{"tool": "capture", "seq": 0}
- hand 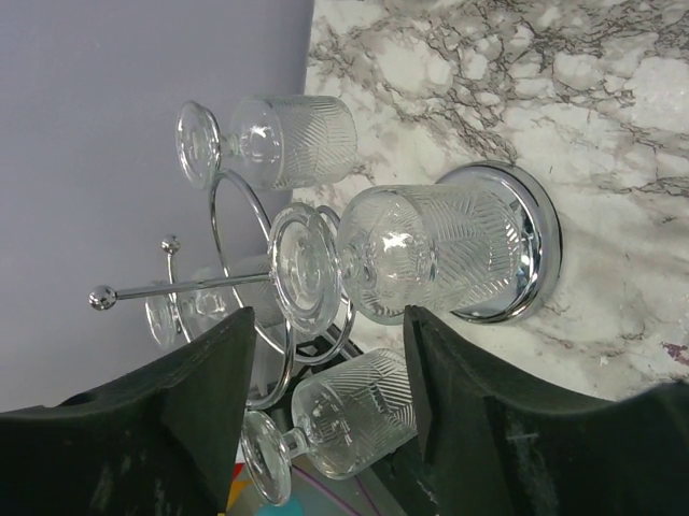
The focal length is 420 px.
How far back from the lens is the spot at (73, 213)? I'd say 0.552 m.
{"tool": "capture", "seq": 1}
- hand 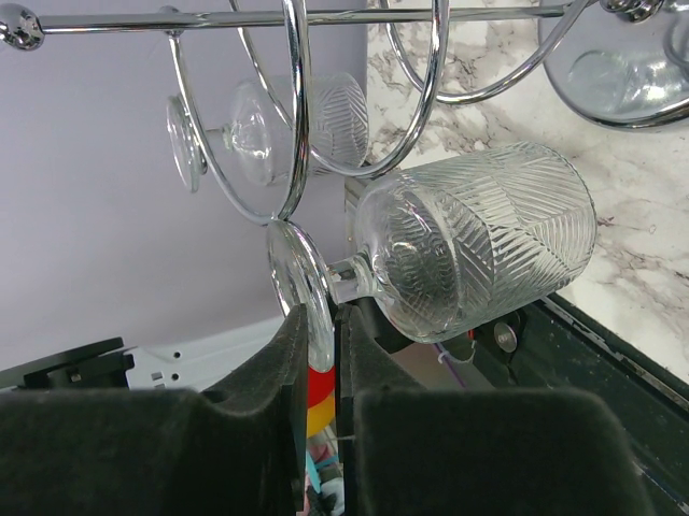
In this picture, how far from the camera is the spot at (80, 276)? 0.576 m, roughly.
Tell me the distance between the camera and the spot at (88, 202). That's 0.534 m.
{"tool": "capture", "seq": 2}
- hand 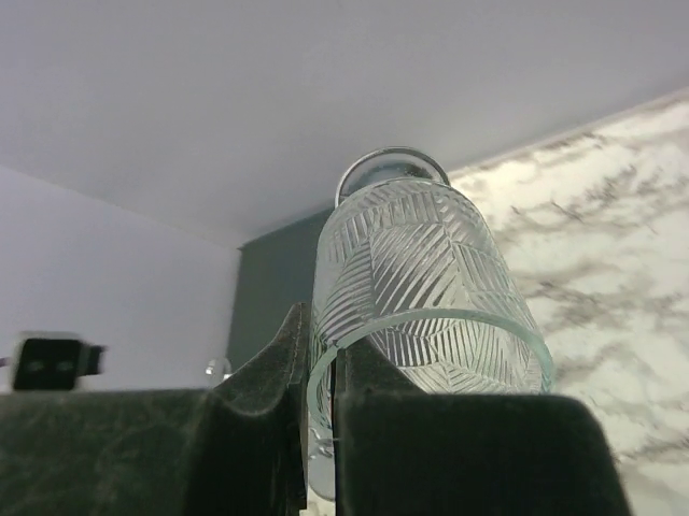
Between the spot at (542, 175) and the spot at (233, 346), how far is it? Straight line: 0.647 m.
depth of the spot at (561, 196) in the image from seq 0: Estimated at 0.324 m.
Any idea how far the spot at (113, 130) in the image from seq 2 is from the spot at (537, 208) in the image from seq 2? That's roughly 0.636 m.
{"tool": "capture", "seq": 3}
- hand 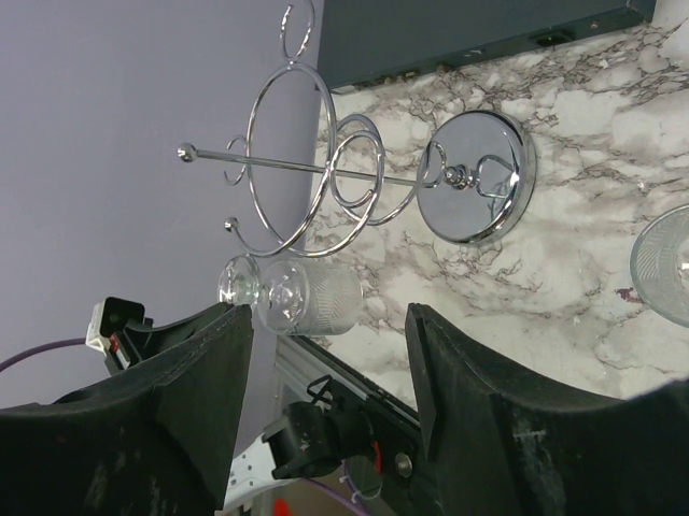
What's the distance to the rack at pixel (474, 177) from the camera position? Somewhere near 0.442 m.
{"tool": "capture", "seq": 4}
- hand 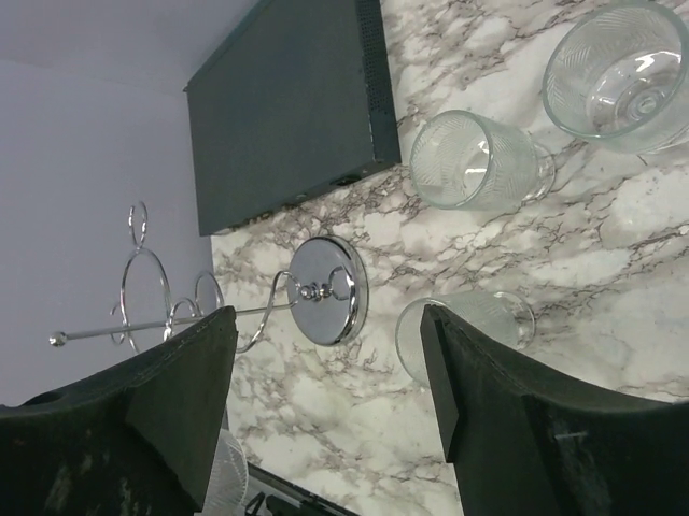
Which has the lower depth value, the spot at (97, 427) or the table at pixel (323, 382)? The spot at (97, 427) is closest.
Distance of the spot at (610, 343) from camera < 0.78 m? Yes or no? Yes
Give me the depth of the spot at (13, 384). Around 0.643 m.
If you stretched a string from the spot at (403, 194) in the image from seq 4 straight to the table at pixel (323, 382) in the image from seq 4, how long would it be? About 0.285 m.
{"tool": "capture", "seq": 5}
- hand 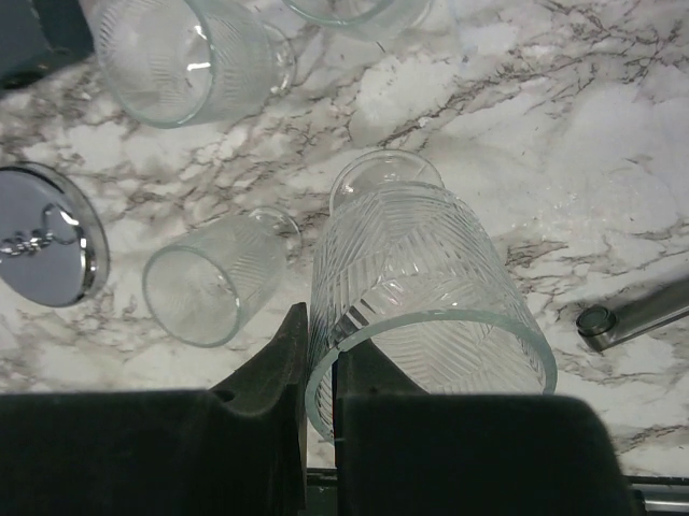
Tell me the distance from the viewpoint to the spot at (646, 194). I'd say 0.267 m.
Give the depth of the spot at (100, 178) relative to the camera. Somewhere near 0.377 m.
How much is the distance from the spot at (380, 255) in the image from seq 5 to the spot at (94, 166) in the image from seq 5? I'd say 0.357 m.
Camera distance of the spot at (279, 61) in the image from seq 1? 0.547 m, roughly.
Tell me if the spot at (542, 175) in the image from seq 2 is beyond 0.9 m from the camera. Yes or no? No
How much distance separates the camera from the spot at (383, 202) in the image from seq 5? 0.142 m.
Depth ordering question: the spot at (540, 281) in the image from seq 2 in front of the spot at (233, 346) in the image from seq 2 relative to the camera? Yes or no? Yes
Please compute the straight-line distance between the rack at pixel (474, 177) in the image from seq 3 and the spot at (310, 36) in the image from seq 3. 0.473 m or so.
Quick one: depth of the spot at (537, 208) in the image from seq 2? I'd estimate 0.566 m.
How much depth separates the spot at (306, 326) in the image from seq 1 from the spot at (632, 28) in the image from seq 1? 0.124 m behind.
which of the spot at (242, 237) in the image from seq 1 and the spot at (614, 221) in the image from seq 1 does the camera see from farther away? The spot at (242, 237) in the image from seq 1 is farther.
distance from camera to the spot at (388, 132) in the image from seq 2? I'd say 0.609 m.
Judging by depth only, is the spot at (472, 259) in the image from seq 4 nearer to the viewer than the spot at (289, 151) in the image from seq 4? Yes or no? Yes
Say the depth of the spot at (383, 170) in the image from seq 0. Maybe 0.486 m.
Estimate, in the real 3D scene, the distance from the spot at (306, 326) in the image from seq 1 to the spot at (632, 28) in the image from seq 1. Just about 0.268 m.
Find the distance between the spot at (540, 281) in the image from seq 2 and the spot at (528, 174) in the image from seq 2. Approximately 0.159 m.
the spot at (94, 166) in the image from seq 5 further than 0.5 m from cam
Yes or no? No
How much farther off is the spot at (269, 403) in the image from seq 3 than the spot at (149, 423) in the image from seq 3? 0.790 m, approximately.
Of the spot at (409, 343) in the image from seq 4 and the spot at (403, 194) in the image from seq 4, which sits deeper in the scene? The spot at (403, 194) in the image from seq 4 lies farther out.
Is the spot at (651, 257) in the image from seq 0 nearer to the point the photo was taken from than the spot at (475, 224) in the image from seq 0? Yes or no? No
